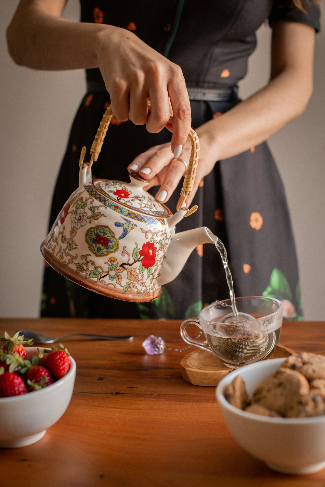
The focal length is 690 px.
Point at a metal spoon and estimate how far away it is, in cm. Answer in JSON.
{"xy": [51, 340], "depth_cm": 85.5}
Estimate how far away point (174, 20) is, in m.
0.996
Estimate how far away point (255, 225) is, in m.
1.100
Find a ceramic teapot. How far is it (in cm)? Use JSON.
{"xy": [121, 232], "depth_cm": 69.6}
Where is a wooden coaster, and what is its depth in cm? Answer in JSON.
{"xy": [213, 366], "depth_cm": 75.0}
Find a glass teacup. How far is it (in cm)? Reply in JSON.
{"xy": [240, 332], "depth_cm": 72.1}
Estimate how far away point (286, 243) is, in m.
1.138
